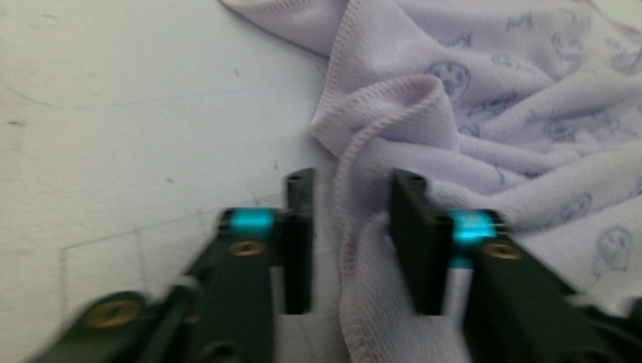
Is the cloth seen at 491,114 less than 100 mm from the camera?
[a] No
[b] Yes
a
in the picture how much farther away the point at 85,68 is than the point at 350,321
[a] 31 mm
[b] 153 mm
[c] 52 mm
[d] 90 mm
c
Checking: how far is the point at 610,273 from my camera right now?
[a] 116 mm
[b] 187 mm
a
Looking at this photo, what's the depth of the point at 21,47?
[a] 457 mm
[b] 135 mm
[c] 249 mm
b
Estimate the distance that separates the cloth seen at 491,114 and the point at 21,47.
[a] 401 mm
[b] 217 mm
b
